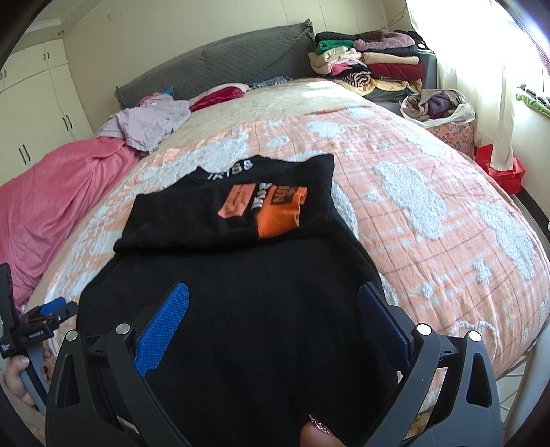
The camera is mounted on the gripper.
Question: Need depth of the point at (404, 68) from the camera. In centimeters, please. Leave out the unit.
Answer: 105.0

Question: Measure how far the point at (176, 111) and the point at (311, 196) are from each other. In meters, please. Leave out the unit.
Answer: 1.550

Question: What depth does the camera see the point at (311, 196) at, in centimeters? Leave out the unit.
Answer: 27.3

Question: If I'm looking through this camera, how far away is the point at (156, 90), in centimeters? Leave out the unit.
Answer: 161.0

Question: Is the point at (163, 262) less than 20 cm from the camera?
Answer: No

